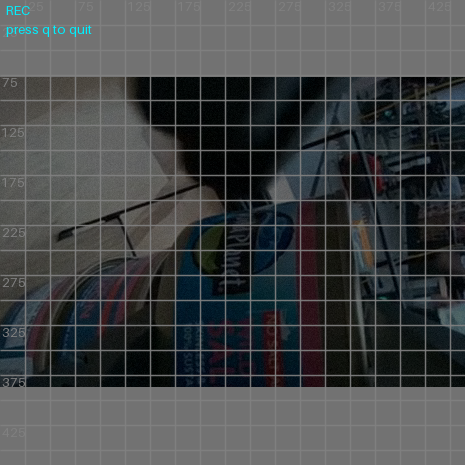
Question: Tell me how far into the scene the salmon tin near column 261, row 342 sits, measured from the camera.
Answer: 87 millimetres.

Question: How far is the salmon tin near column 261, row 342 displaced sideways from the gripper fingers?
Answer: 3 millimetres to the left.

